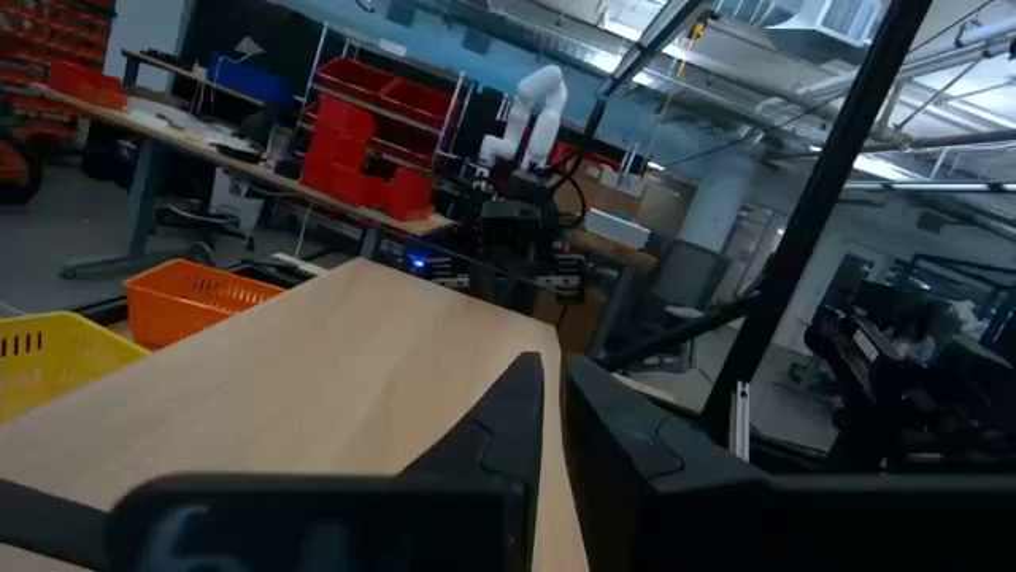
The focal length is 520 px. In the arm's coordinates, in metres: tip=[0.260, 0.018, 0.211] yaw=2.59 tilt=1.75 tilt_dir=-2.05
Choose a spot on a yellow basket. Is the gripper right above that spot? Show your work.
Yellow basket: at (61, 350)
Where the gripper would land: below the image
Offset right in the image ≈ -0.297 m
Offset up in the image ≈ 0.255 m
Image right, in the arm's axes = (cos(yaw), sin(yaw)) = (cos(2.59), sin(2.59)) = (-0.852, 0.524)
Image up, in the arm's axes = (-sin(yaw), cos(yaw)) = (-0.524, -0.852)
Move = offset right × image right + offset up × image up = -0.297 × (-0.852, 0.524) + 0.255 × (-0.524, -0.852) = (0.119, -0.373) m
New position = tip + move = (0.260, 0.018) + (0.119, -0.373) = (0.379, -0.355) m
Distance to move = √(0.119² + (-0.373)²) = 0.392 m
Lined up (within 0.02 m)? 0.392 ≥ 0.02, so no
